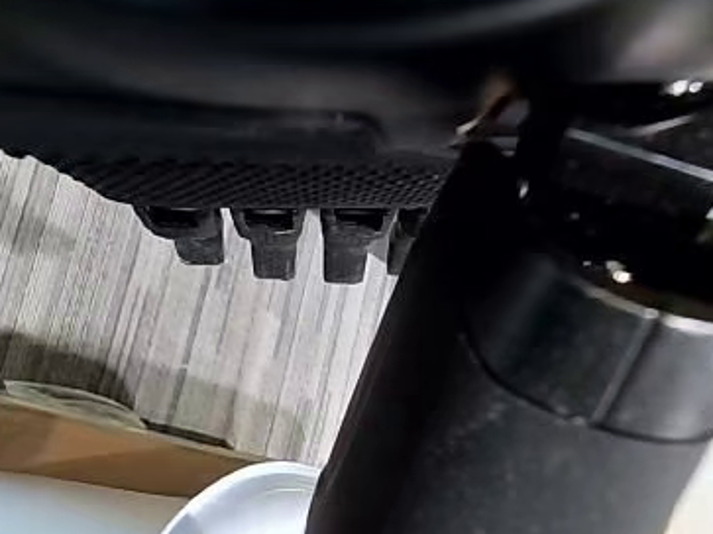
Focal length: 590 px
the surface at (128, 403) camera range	624 millimeters
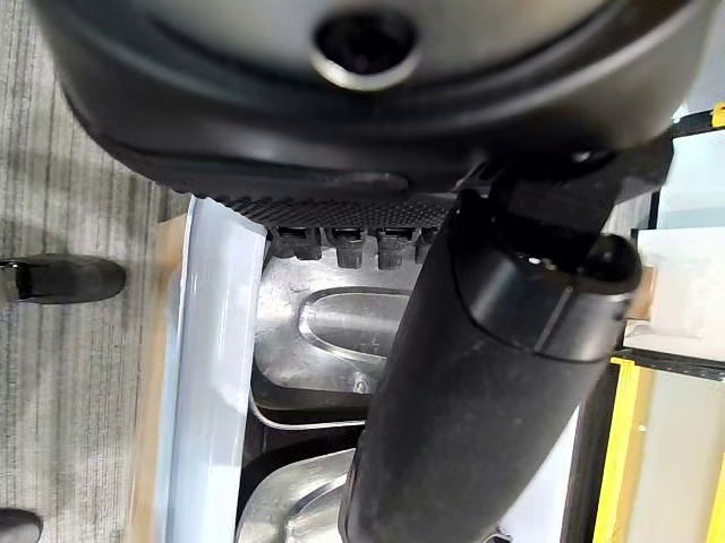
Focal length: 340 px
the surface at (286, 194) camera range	63 millimeters
